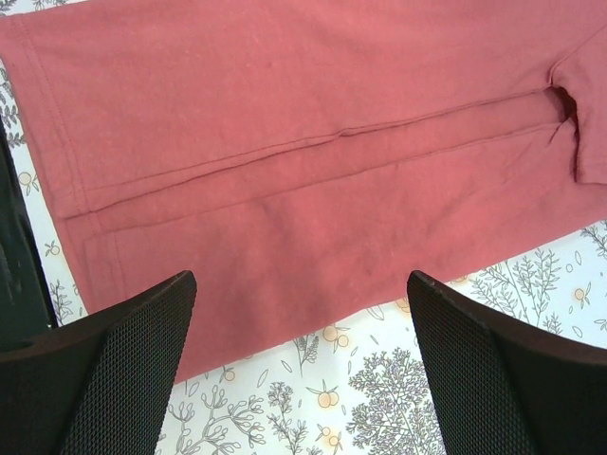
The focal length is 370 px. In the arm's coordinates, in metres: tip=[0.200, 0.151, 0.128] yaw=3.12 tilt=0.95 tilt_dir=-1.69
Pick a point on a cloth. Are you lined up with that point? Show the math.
Cloth: pixel (285, 104)
Where the gripper would land if lowered straight down: (281, 270)
Gap right in the image ≈ 0.002 m
Gap up in the image ≈ 0.119 m
Image right, in the arm's axes = (cos(yaw), sin(yaw)) = (cos(3.12), sin(3.12)) = (-1.000, 0.022)
Image up, in the arm's axes = (-sin(yaw), cos(yaw)) = (-0.022, -1.000)
Move = gap right · image right + gap up · image up = 0.002 · (-1.000, 0.022) + 0.119 · (-0.022, -1.000) = (-0.005, -0.119) m
Target = tip + move = (0.200, 0.151) + (-0.005, -0.119) = (0.195, 0.032) m
Length of the move = √((-0.005)² + (-0.119)²) = 0.119 m
Lined up (within 0.02 m)? 0.119 ≥ 0.02, so no
